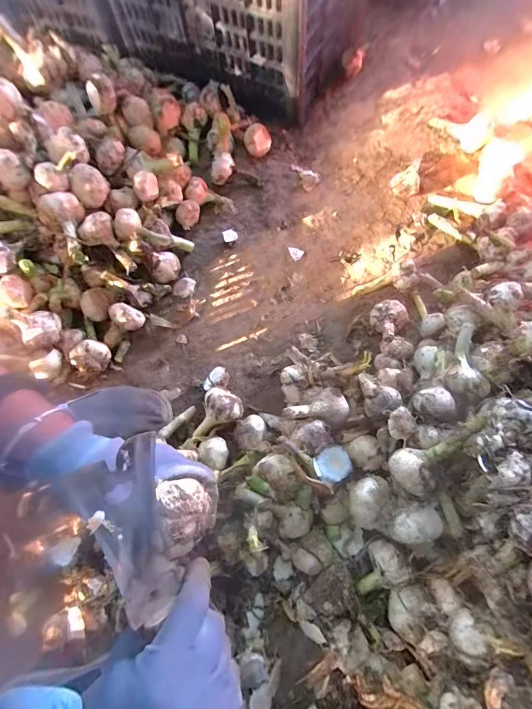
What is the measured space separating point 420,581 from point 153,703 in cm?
31.7

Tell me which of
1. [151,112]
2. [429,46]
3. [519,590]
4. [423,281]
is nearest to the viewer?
[519,590]

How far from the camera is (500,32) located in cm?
75.3

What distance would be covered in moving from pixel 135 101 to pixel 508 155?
66.4 centimetres

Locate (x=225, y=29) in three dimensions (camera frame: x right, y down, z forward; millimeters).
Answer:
(-75, -605, 613)

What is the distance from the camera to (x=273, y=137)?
677 millimetres

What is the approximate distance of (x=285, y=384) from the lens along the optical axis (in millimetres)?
485

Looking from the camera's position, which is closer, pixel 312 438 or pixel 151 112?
pixel 312 438

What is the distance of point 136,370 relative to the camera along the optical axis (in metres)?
0.534

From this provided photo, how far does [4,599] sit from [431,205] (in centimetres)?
90.5

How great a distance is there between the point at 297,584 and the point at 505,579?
0.221 metres

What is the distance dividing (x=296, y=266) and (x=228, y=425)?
30.0cm

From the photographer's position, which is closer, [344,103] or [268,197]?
[268,197]

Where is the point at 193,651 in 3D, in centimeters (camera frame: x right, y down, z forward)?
(-4.6, 18.9, 21.0)

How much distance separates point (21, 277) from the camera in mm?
497

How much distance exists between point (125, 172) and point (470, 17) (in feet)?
3.050

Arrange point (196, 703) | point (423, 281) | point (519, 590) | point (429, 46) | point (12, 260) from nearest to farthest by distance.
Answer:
point (196, 703)
point (519, 590)
point (12, 260)
point (423, 281)
point (429, 46)

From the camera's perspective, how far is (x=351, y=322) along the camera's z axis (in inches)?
21.03

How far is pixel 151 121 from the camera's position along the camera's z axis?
631 millimetres

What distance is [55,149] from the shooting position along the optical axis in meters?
0.495

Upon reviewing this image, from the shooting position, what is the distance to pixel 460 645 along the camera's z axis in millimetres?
317

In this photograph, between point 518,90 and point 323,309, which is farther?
point 518,90

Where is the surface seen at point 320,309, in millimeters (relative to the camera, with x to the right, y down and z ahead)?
(92, -76, 556)
